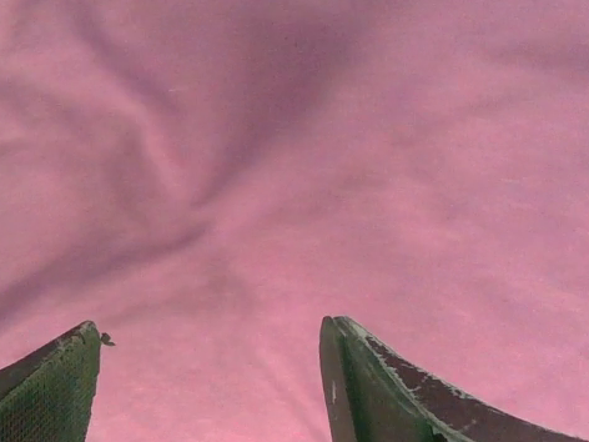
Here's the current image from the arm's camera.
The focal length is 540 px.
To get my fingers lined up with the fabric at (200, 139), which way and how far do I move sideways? 1 centimetre left.
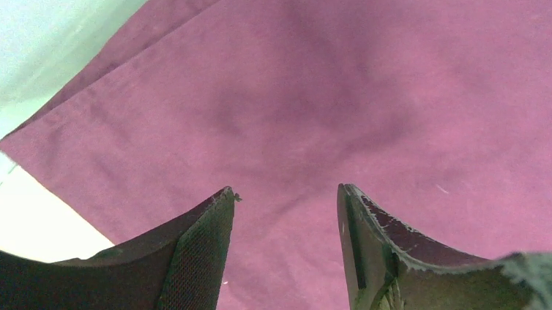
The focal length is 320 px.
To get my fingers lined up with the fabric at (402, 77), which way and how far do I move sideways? 6 centimetres right.
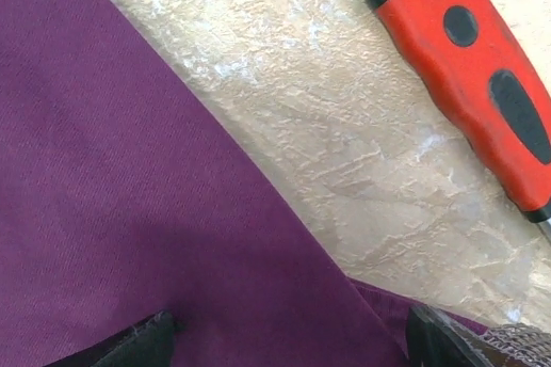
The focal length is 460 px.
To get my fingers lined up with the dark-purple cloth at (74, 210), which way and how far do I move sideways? 7 centimetres left.
